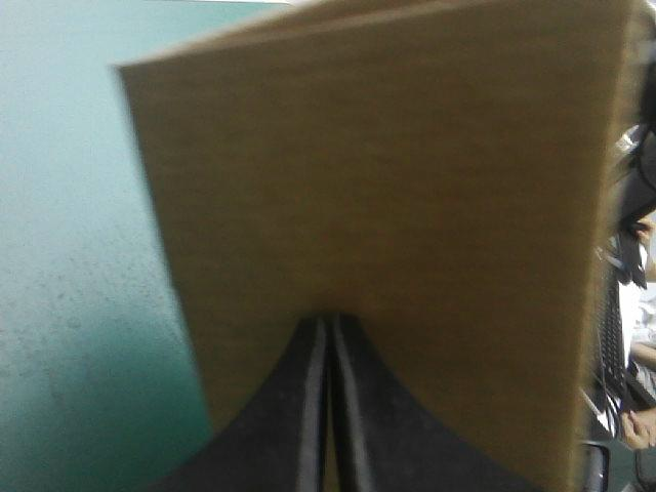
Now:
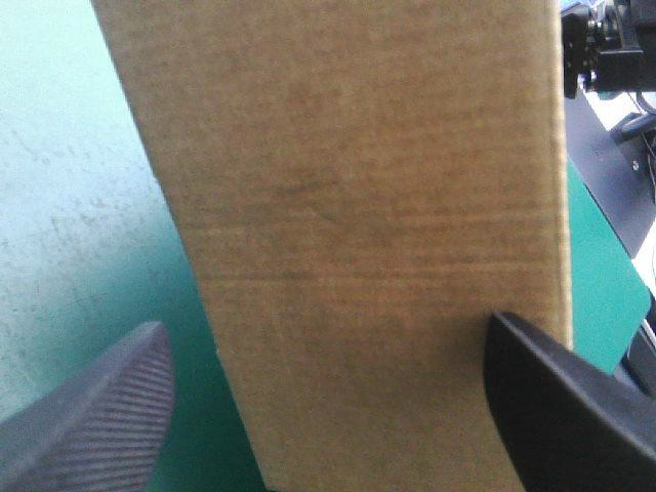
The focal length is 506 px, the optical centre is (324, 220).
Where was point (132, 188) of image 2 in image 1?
[34, 307]
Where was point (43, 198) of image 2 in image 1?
out of view
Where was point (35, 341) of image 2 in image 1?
out of view
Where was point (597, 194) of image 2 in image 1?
hidden
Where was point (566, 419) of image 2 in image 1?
on the gripper
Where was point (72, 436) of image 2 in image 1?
on the gripper
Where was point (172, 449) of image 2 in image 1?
out of view
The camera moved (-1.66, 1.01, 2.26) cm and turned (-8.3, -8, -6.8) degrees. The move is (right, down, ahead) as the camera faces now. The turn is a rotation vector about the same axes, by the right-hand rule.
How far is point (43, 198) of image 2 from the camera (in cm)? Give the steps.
In image 1: out of view, so can't triangulate
Depth by eye ≈ 35.8 cm
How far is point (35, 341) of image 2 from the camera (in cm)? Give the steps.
In image 1: out of view, so can't triangulate
Depth by eye ≈ 32.7 cm
